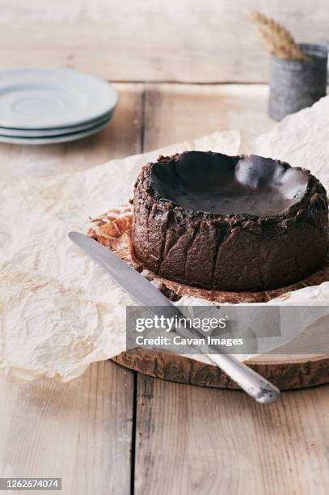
- Taking depth into account, what's the distance between the knife at pixel x=170, y=310 and the dried wheat stalk at pixel x=277, y=38?
[a] 4.9in
[b] 21.0in
[c] 7.9in
[d] 12.9in
- b
- Guess how far the spot at pixel x=31, y=312 is from the lens.
[a] 36.6in
[b] 5.0in
[c] 18.9in
[d] 9.8in
- a
- Looking at this photo, what's the depth of the knife?
[a] 55.1in
[b] 35.7in
[c] 23.2in
- b
- Tell me the distance from the camera to the knife handle.
[a] 69.8in
[b] 15.5in
[c] 32.9in
- c
- dist the spot at pixel x=77, y=341 to the knife handle at pixel x=246, y=378?
[a] 5.7in
[b] 18.7in
[c] 34.0in
[d] 10.3in
- a
